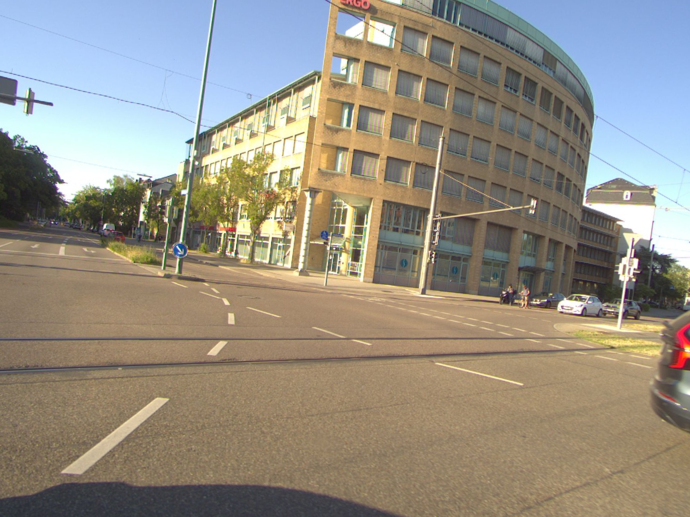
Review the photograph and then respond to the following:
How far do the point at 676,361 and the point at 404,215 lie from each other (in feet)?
109

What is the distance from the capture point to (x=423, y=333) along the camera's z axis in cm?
1095

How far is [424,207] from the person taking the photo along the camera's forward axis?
120 ft

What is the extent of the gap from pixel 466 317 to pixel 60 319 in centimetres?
1401

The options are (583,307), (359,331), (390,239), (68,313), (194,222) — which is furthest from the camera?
(194,222)

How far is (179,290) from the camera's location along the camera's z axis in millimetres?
13912

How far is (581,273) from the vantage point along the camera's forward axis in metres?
78.1

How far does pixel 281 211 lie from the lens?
4782cm

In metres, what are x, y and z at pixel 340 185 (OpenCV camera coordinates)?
(-0.38, -5.64, 34.67)

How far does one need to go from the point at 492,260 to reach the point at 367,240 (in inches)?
553

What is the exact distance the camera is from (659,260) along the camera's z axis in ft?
253

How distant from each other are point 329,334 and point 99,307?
4.75 metres

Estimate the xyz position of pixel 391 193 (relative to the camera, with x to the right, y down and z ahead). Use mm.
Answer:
(3946, -5265, 35695)

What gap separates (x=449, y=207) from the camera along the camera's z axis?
123 feet

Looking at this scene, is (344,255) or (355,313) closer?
(355,313)

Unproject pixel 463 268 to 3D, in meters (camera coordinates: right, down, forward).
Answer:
(11.20, 0.90, 39.82)

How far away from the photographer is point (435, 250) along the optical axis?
37.5 metres

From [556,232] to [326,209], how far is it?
25.9 m

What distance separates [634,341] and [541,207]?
102 ft

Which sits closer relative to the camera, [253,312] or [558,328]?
[253,312]

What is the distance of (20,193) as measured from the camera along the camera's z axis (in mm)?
73225

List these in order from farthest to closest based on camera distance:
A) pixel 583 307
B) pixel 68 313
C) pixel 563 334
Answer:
pixel 583 307
pixel 563 334
pixel 68 313

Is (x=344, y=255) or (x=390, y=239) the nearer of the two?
(x=390, y=239)
